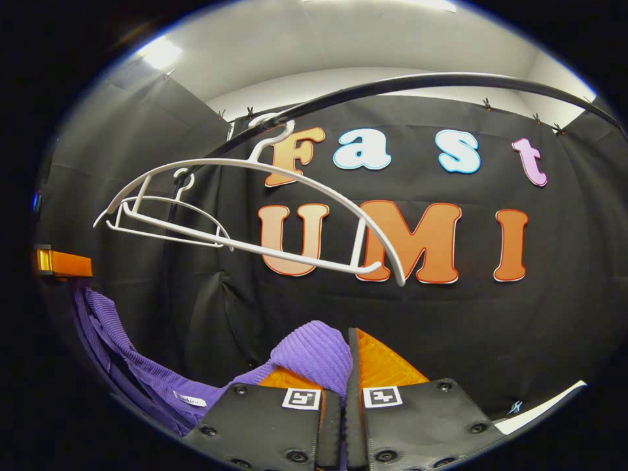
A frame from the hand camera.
the surface at (x=321, y=154) distance from lens (centimetres): 86.1
the purple ribbed jacket seen at (x=311, y=356) z distance from camera (centimetres): 9.2
the surface at (x=364, y=148) observed depth (centimetres): 79.6
viewer distance to the surface at (x=419, y=199) (centimetres): 69.2
